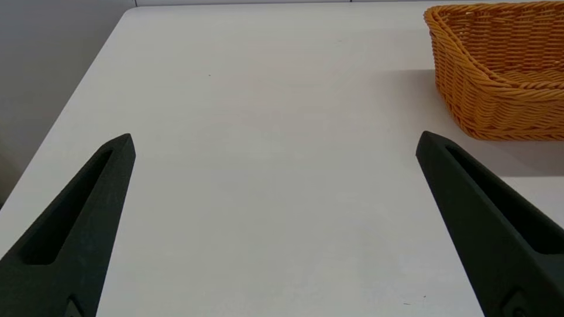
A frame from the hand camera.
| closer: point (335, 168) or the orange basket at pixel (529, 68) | Point (335, 168). |
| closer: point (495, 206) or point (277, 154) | Point (495, 206). |
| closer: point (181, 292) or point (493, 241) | Point (493, 241). |
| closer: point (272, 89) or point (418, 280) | Point (418, 280). |
